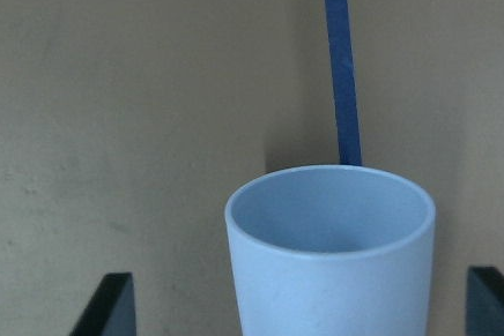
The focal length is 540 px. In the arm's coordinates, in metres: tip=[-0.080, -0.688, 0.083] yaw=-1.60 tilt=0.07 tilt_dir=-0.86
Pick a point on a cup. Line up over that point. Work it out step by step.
Cup: at (332, 241)
Spot straight below the gripper: (290, 261)
Error right in the image ≈ 0.023 m
Error up in the image ≈ -0.014 m (measured parallel to the ground, though from here the point appears above the landing spot)
Image right, in the arm's axes = (cos(yaw), sin(yaw)) = (cos(-1.60), sin(-1.60)) = (-0.029, -1.000)
Image up, in the arm's axes = (-sin(yaw), cos(yaw)) = (1.000, -0.029)
Move = error right × image right + error up × image up = 0.023 × (-0.029, -1.000) + (-0.014) × (1.000, -0.029) = (-0.015, -0.023) m
Target = tip + move = (-0.080, -0.688) + (-0.015, -0.023) = (-0.095, -0.711) m
Length of the move = √((-0.015)² + (-0.023)²) = 0.027 m
Already lined up (within 0.02 m)? 0.027 ≥ 0.02, so no
